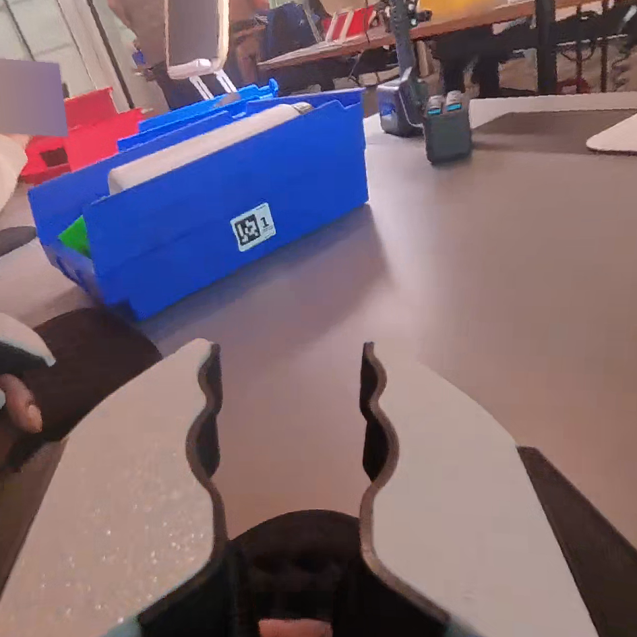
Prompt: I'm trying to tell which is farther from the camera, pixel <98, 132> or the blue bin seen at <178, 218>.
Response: pixel <98, 132>

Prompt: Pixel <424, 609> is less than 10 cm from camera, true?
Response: Yep

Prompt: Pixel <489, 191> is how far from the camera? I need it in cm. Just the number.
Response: 51.3

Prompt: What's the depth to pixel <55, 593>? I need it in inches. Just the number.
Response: 2.5

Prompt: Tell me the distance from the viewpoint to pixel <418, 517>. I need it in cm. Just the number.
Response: 7.8

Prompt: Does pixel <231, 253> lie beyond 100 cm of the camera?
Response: Nope

